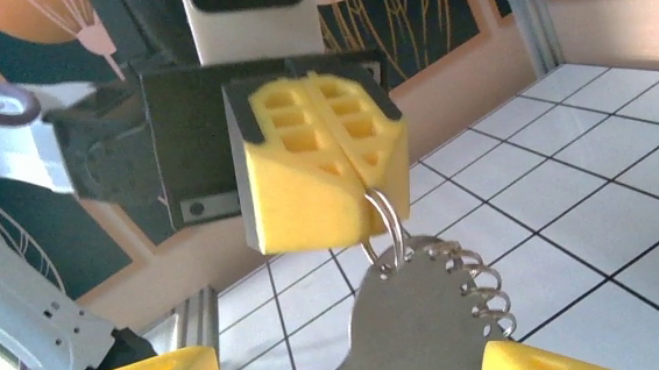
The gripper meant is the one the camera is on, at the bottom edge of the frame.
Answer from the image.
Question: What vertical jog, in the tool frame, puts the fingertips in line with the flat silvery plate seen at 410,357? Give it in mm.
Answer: down: 21 mm

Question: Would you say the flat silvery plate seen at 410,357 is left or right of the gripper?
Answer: right

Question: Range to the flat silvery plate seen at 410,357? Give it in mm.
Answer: 123 mm

